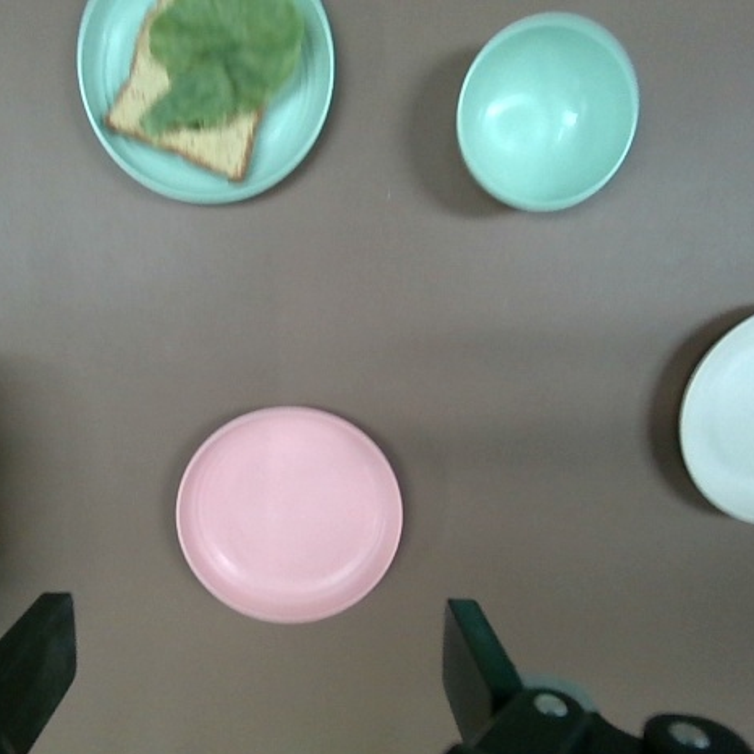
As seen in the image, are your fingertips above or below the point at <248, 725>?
Above.
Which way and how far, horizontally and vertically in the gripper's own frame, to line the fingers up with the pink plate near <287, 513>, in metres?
Left by 0.002 m, down by 0.080 m.
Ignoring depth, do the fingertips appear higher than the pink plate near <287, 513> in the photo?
No.
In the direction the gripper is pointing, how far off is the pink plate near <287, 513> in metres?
0.399 m.
